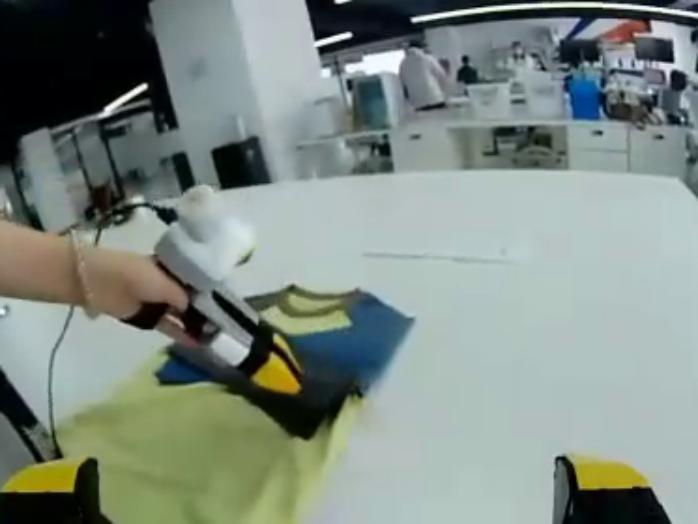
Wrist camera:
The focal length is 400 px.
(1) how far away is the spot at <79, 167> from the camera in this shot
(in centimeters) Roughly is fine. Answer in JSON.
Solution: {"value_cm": 519}
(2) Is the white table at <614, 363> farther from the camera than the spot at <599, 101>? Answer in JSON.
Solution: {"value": false}
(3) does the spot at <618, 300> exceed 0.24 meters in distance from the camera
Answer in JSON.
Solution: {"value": true}
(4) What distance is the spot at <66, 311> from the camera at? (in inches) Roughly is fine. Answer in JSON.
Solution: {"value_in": 31}
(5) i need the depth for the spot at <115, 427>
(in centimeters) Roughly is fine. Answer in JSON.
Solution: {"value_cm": 39}
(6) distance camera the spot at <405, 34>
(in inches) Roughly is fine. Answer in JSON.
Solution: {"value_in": 233}
